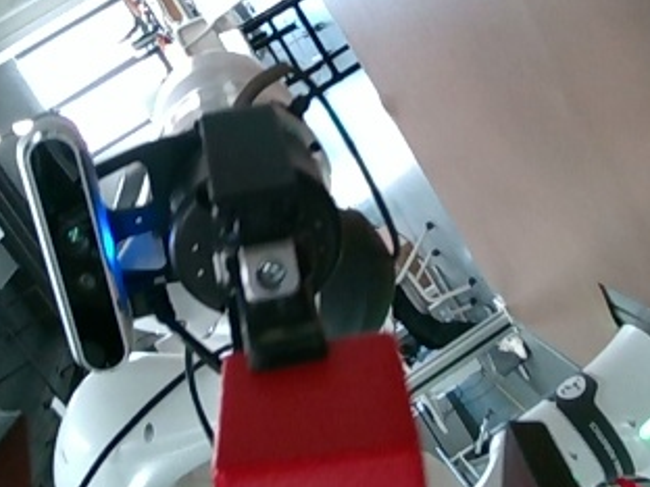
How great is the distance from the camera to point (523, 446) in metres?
0.141

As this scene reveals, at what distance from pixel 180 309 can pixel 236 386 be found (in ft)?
0.482

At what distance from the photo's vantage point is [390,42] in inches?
48.34

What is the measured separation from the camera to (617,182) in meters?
0.794

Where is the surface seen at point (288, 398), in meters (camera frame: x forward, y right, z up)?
(0.318, -0.014, -0.058)

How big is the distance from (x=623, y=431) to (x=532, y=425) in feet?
2.845

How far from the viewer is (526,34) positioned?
0.781m

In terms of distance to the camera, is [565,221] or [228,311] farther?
[565,221]

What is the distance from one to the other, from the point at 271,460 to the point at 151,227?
0.157m

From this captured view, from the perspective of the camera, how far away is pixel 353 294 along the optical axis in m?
0.466

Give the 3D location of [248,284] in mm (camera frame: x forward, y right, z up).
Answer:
(342, -32, -16)

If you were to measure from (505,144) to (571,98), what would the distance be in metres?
0.248

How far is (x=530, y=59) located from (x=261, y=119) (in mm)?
504

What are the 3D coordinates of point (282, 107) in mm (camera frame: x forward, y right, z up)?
(428, -23, 74)

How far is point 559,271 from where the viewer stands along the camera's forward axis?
113.3 cm

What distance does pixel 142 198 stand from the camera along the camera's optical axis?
41.0 centimetres

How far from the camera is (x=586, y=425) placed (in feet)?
3.073

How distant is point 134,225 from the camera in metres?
0.407

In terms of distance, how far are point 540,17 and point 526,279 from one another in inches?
25.77
